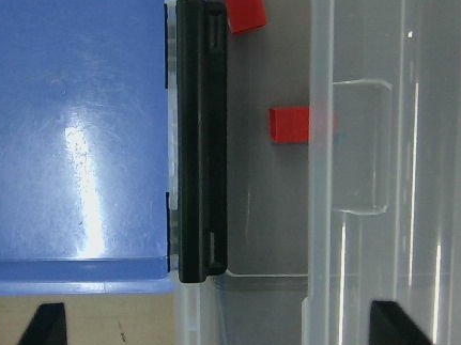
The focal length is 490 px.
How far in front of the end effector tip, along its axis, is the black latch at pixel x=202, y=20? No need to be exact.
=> Approx. 15 centimetres
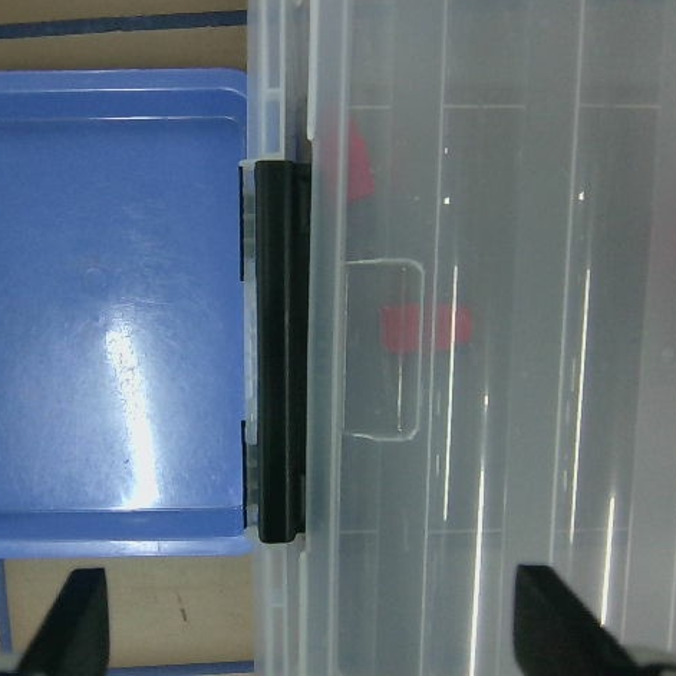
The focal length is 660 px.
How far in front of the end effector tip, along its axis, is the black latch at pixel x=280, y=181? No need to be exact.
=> Approx. 15 centimetres
